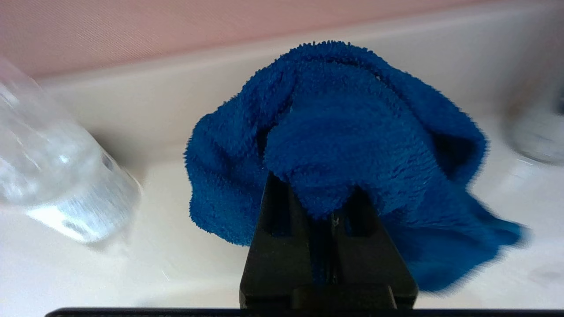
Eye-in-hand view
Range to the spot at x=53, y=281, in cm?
28.6 cm
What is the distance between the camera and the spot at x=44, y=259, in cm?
30.2 cm
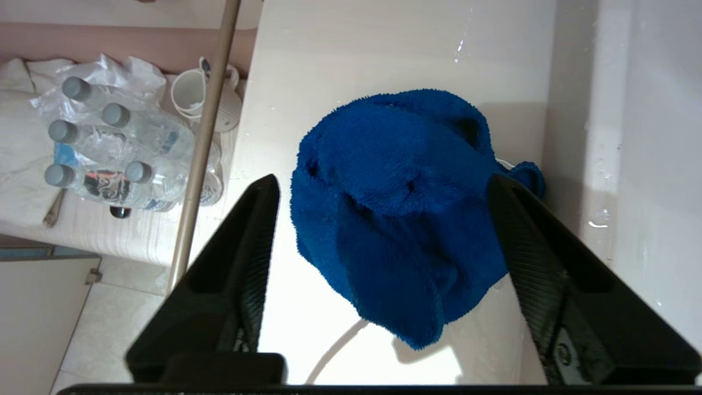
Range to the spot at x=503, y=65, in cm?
25.5 cm
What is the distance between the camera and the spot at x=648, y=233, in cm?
26.1 cm
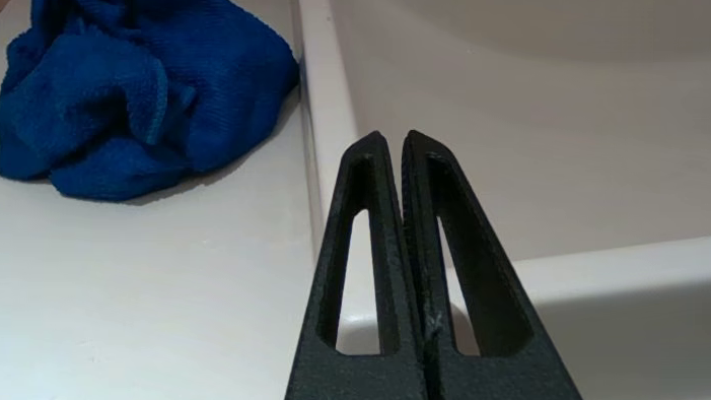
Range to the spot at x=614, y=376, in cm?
20.1 cm
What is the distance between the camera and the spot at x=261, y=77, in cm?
31.8 cm
